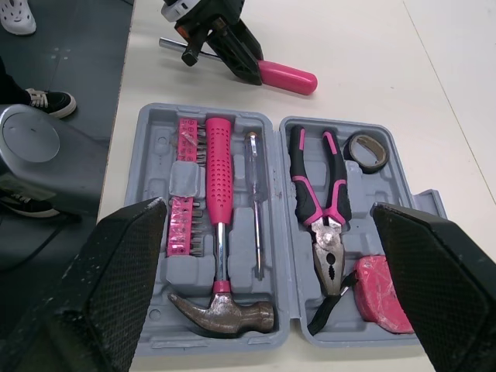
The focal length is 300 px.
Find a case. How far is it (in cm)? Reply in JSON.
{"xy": [290, 284], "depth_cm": 22.5}
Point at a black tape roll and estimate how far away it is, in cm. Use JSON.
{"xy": [364, 139], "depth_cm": 30.8}
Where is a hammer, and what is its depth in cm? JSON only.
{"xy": [225, 318], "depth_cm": 20.7}
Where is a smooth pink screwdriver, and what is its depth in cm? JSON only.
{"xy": [277, 75], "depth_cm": 32.9}
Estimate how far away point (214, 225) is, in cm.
24.1
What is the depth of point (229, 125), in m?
0.284
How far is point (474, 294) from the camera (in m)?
0.057
